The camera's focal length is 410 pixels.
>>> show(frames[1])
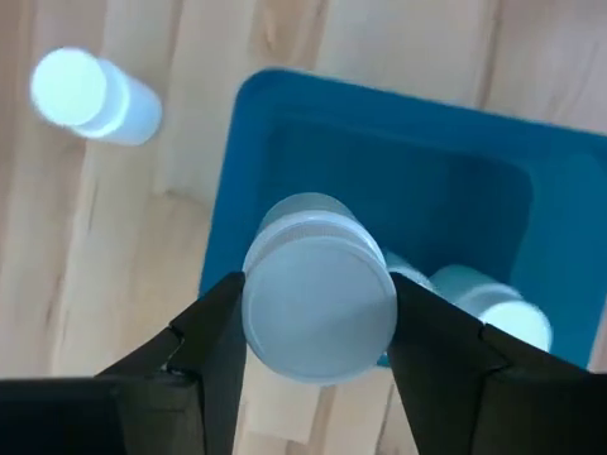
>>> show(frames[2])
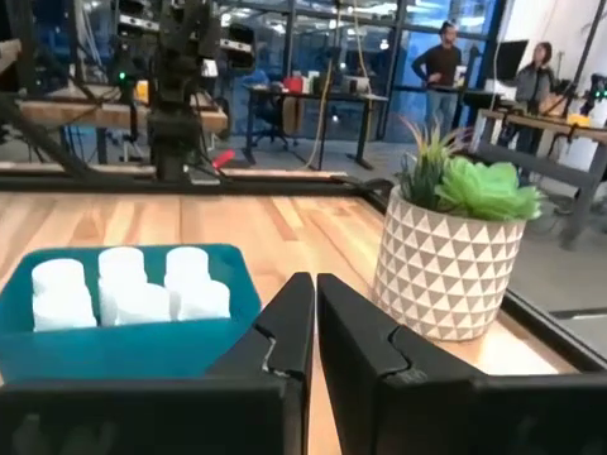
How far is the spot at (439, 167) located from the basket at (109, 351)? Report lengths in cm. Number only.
33.9
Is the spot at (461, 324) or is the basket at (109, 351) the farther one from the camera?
spot at (461, 324)
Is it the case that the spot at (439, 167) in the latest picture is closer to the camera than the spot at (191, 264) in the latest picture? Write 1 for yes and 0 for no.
0
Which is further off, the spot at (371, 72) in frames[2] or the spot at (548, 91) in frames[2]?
spot at (371, 72) in frames[2]
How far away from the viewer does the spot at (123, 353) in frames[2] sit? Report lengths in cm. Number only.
28.0
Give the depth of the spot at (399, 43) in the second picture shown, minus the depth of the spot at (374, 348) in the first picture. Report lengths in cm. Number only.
480.8
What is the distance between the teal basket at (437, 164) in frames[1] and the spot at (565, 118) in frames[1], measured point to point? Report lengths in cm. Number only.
8.1
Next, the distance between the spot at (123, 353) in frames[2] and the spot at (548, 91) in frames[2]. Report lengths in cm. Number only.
423.7
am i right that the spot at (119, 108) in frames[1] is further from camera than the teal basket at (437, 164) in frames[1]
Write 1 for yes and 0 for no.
0
